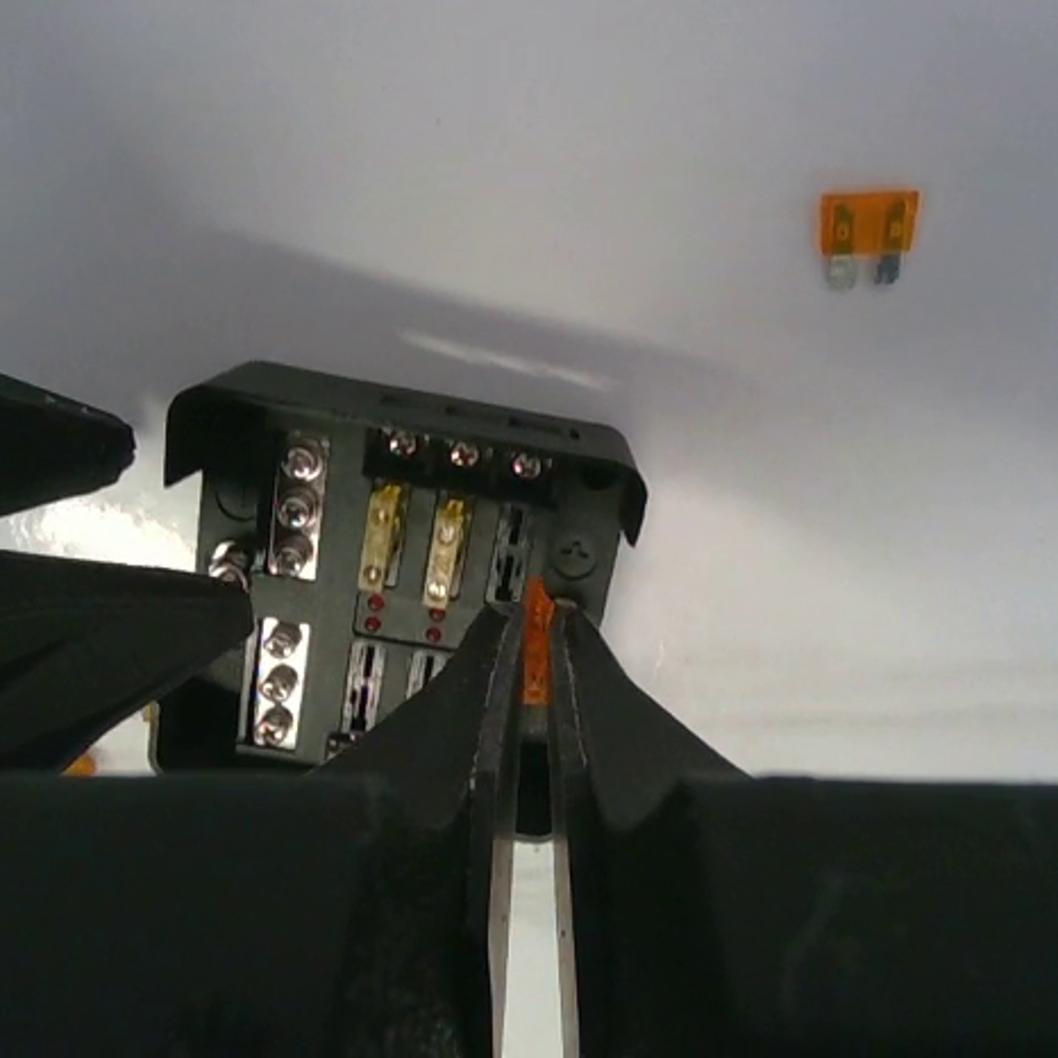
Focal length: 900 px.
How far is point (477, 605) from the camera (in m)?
0.178
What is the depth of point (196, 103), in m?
0.172
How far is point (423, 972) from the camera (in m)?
0.046
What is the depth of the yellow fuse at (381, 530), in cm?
17.7
